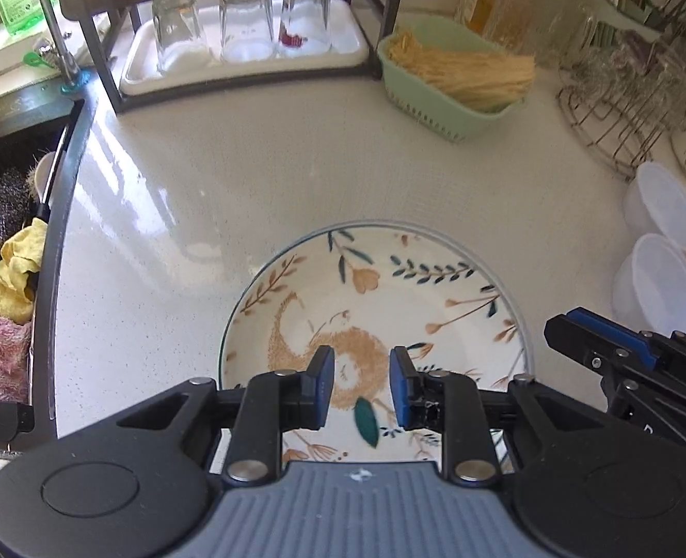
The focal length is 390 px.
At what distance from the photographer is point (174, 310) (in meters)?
0.27

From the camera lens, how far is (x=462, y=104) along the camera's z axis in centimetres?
32.3

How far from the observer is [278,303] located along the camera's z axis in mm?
242

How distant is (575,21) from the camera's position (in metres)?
0.35

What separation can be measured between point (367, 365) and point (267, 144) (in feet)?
0.70

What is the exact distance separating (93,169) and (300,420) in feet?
1.11

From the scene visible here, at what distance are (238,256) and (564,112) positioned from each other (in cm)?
43.1

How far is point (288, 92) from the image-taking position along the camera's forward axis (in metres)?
0.36

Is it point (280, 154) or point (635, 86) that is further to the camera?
point (635, 86)

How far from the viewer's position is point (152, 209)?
294 millimetres

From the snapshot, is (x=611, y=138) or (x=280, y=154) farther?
(x=611, y=138)

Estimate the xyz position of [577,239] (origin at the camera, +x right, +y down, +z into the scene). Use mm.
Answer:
(231, -38, 331)

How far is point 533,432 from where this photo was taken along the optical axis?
0.229 feet

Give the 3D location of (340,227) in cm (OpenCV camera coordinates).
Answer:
(-0.2, -3.3, 24.6)

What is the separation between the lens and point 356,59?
36.4cm

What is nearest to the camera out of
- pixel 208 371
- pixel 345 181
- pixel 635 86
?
pixel 208 371

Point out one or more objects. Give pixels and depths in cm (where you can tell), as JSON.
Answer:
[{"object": "floral plate", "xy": [374, 293], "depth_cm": 25.7}, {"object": "white tray", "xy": [348, 42], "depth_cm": 36.9}, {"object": "green basket", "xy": [446, 86], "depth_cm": 31.8}, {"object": "yellow cloth", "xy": [2, 282]}, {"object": "countertop", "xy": [168, 231], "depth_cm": 28.9}]

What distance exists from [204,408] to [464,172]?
0.33 metres
